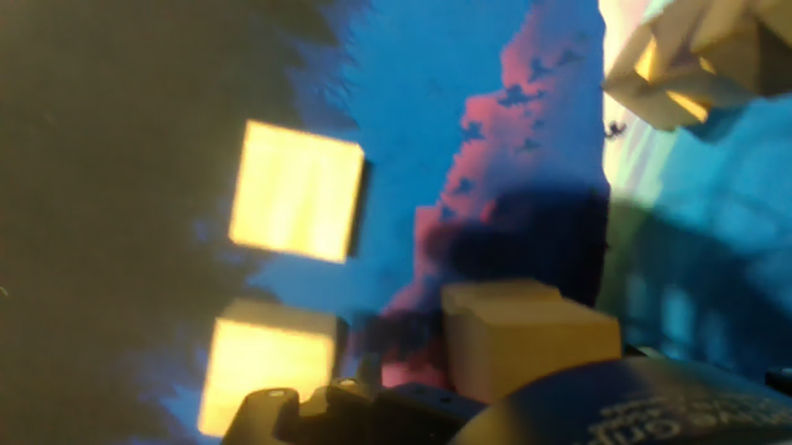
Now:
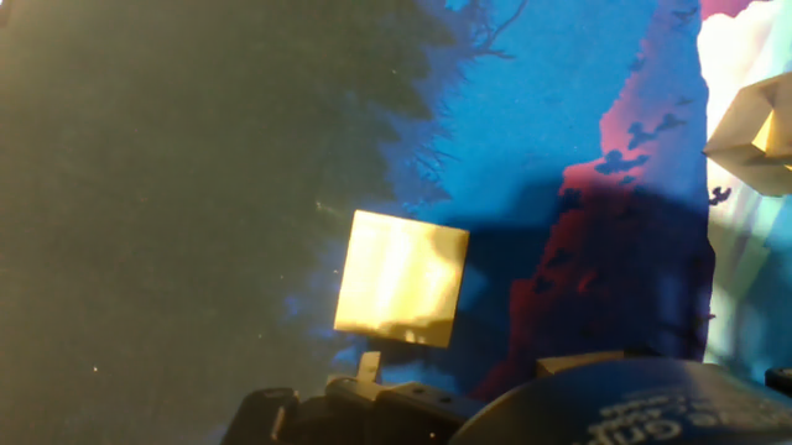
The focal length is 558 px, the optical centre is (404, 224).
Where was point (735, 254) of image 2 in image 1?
[630, 186]
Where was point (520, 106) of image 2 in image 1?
[425, 38]
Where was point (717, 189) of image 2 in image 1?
[613, 125]
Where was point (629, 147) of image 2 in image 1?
[529, 81]
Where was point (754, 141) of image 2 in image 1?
[639, 70]
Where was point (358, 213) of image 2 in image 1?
[253, 126]
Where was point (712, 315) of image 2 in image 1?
[607, 246]
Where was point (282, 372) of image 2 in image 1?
[186, 294]
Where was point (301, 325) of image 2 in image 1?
[205, 247]
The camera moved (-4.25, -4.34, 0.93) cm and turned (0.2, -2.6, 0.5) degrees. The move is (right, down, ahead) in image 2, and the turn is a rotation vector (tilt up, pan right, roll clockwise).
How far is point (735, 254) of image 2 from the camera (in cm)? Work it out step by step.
In image 1: (630, 186)
Lens distortion: small
Corrected for the turn = (630, 186) rotated by (-0.2, 2.6, -0.5) degrees = (660, 185)
Disparity in x = 660 - 735 = -75 px
Pixels from centre = 660 - 404 = 256 px
Depth = (focal length * move right - pixels from centre * move ahead) / disparity = (558 * (-4.25) - 256 * 0.93) / (-75) = (-2371.5 - 238.08) / (-75) = -2609.58 / (-75) = 34.8 cm
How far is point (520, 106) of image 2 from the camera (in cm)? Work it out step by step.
In image 1: (425, 38)
Lens distortion: small
Corrected for the turn = (425, 38) rotated by (-0.2, 2.6, -0.5) degrees = (449, 39)
Disparity in x = 449 - 520 = -71 px
Pixels from centre = 449 - 404 = 45 px
Depth = (focal length * move right - pixels from centre * move ahead) / disparity = (558 * (-4.25) - 45 * 0.93) / (-71) = (-2371.5 - 41.85) / (-71) = -2413.35 / (-71) = 34.0 cm
